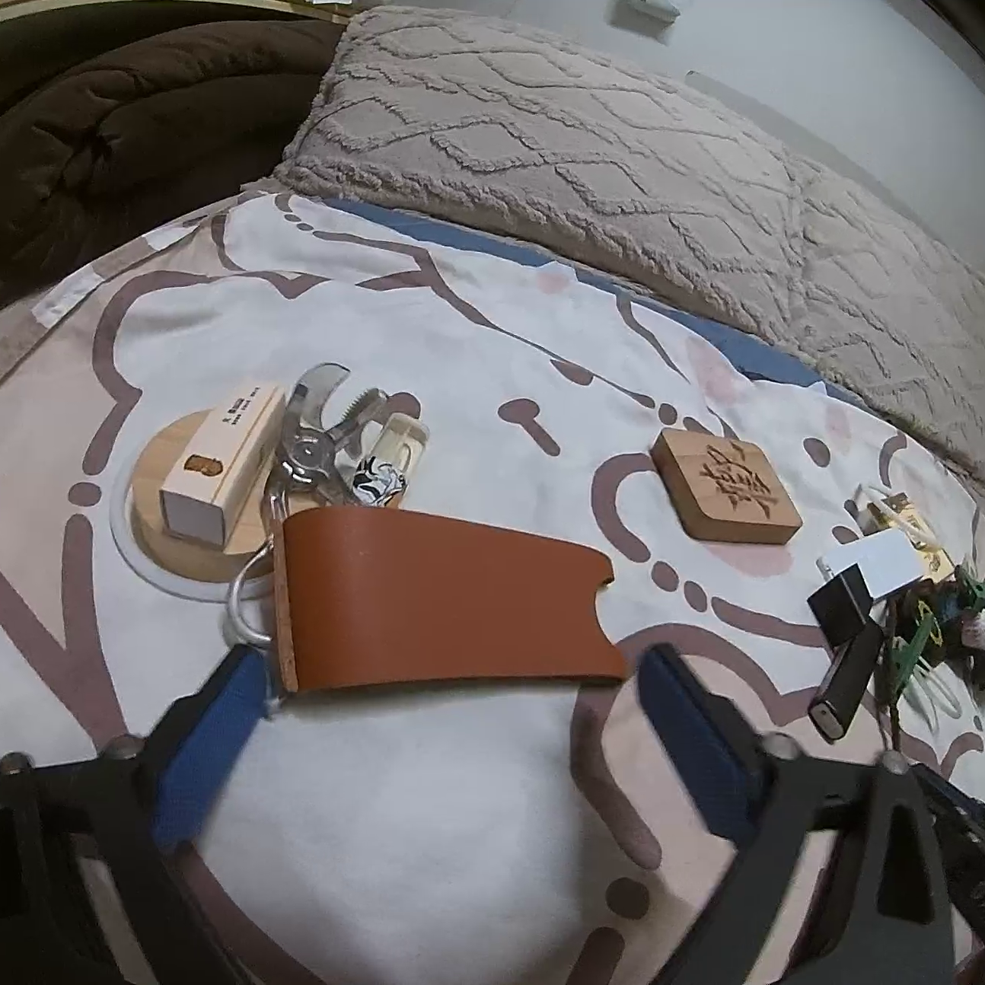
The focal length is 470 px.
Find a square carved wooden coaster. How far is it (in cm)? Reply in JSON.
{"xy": [725, 492], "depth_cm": 19.5}
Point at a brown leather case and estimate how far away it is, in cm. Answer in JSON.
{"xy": [391, 594], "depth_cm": 11.2}
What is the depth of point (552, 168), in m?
0.384
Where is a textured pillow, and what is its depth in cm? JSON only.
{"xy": [472, 120], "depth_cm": 36.9}
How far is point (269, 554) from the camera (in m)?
0.125
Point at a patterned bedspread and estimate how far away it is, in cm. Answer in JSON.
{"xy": [484, 835], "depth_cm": 9.6}
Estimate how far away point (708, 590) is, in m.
0.165
